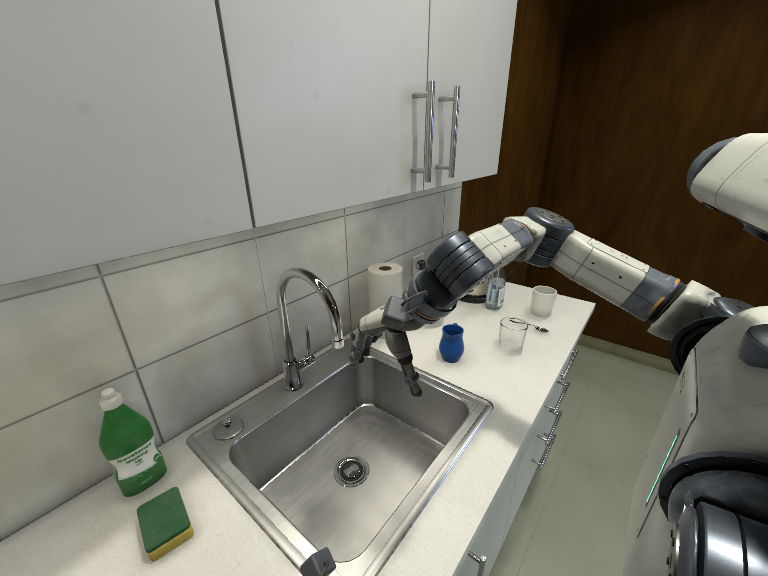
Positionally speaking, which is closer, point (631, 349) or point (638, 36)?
point (638, 36)

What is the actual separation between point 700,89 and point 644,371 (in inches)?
68.86

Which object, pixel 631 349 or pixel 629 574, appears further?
pixel 631 349

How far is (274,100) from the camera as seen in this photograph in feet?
1.379

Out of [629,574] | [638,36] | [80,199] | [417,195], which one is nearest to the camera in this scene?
[80,199]

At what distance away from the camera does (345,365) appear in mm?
1013

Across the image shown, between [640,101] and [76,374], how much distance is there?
2807 millimetres

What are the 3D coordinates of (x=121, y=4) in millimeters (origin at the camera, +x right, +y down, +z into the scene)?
(-224, -242, 293)

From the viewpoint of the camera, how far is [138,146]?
32.6cm

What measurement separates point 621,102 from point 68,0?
2.646 meters

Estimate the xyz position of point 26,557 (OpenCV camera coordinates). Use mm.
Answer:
(-580, 437, 558)

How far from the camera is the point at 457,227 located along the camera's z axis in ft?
5.332

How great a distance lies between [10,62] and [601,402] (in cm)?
263.3

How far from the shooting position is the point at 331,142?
504 mm

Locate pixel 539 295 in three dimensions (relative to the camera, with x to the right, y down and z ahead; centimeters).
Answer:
(55.9, 2.7, 123.6)

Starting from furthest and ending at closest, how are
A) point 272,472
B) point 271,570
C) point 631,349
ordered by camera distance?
point 631,349 > point 272,472 > point 271,570

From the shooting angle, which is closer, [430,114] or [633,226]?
[430,114]

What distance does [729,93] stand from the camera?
5.941 ft

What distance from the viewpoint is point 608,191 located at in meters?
2.278

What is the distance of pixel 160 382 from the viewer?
0.723 metres

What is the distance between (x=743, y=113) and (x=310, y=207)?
2508 millimetres

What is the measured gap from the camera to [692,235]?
208.6 cm

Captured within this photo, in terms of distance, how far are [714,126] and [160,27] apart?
103.64 inches
